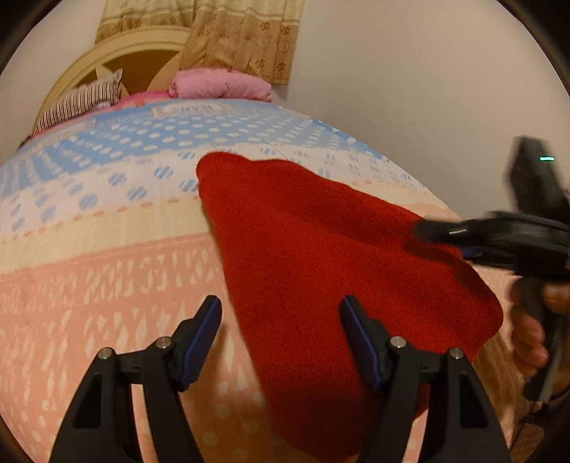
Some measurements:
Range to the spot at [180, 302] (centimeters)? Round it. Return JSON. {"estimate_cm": 14}
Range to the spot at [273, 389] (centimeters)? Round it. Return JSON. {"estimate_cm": 10}
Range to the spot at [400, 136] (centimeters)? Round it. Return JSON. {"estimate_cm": 117}
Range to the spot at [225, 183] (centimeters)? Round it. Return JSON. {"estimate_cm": 21}
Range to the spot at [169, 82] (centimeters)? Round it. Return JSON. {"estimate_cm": 102}
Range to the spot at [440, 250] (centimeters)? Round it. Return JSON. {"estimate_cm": 16}
